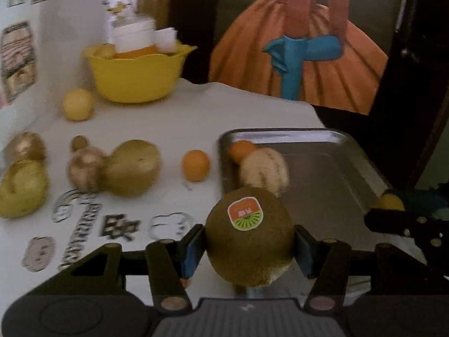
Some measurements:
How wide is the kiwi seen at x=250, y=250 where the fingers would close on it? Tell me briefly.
Best guess: 5.0 centimetres.
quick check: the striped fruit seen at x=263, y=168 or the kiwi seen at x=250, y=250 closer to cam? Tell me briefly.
Pretty sure it's the kiwi.
